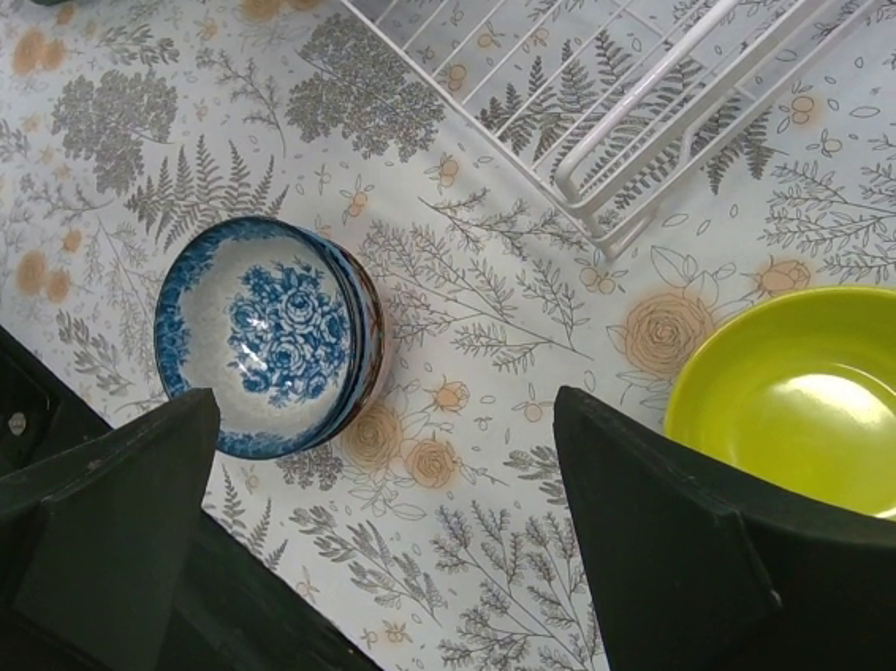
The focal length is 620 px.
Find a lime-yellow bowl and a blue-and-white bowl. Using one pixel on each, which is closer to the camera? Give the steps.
Lime-yellow bowl: pixel (801, 394), depth ≈ 24.7 cm
Blue-and-white bowl: pixel (271, 333), depth ≈ 35.3 cm
Compare the depths: 24.7 < 35.3
Closer: lime-yellow bowl
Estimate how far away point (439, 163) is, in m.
0.371
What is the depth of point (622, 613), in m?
0.106
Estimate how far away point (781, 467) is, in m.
0.249
